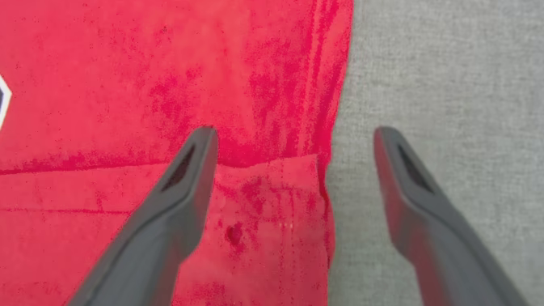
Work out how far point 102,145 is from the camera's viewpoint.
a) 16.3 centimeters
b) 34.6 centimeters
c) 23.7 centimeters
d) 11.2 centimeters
a) 16.3 centimeters
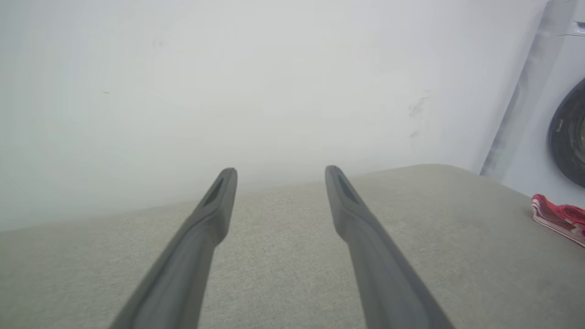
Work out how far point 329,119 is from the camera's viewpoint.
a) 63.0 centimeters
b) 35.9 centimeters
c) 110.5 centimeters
a) 63.0 centimeters
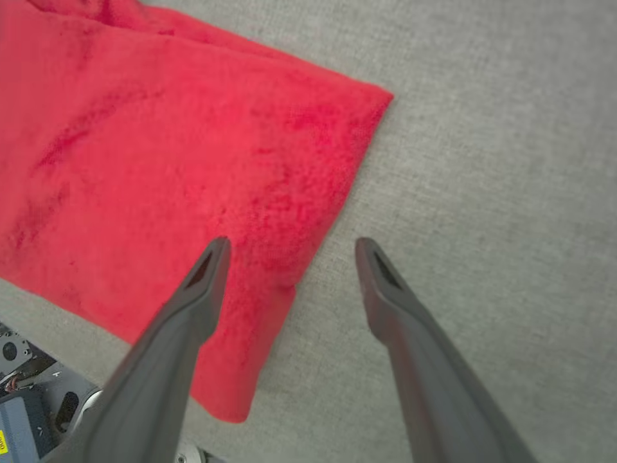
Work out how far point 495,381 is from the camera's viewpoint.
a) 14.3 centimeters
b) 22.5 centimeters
a) 14.3 centimeters
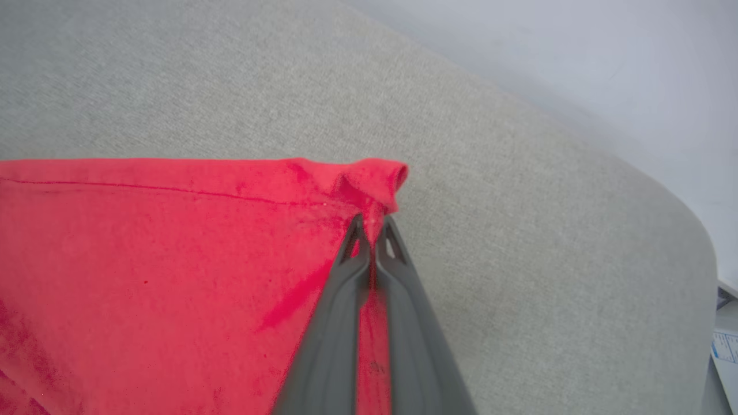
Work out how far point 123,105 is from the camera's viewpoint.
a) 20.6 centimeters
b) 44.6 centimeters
a) 20.6 centimeters
